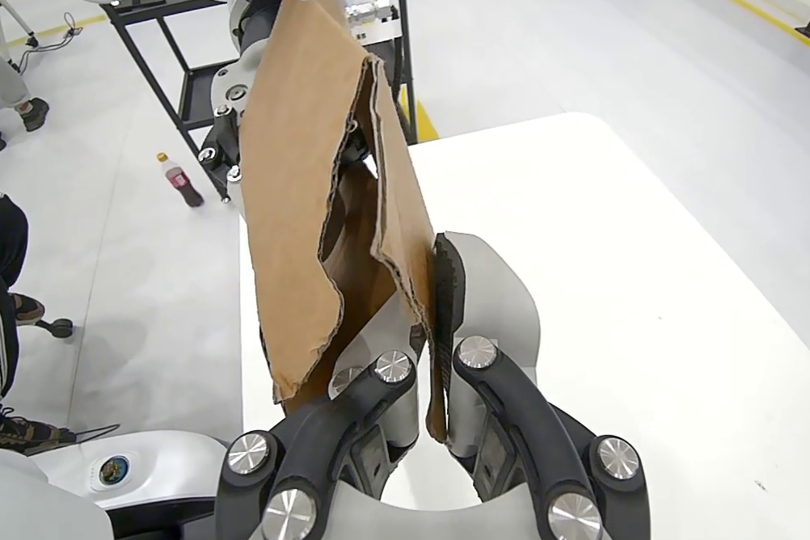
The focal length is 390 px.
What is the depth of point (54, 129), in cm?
190.6
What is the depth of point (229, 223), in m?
1.458
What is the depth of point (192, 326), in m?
1.223
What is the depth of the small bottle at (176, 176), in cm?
143.8
